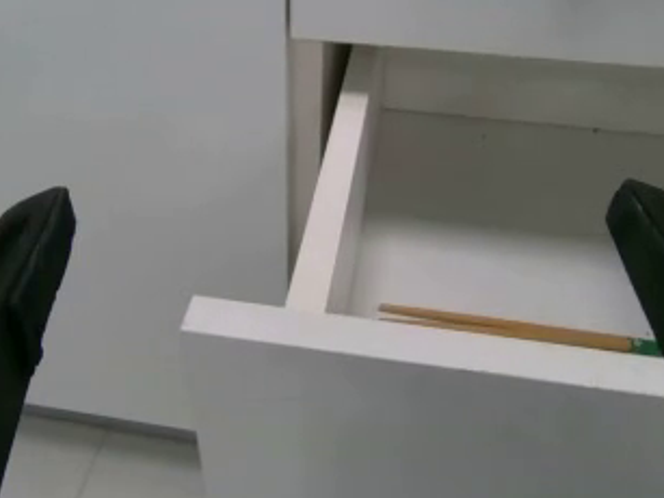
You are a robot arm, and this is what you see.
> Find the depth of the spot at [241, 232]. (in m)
Depth: 0.499 m.
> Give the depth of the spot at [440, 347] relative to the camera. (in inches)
Roughly 9.8 in.
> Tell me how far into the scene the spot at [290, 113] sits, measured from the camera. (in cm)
Looks like 43.9 cm.
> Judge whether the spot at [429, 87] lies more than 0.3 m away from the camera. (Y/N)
Y
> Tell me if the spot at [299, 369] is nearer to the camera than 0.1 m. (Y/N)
N
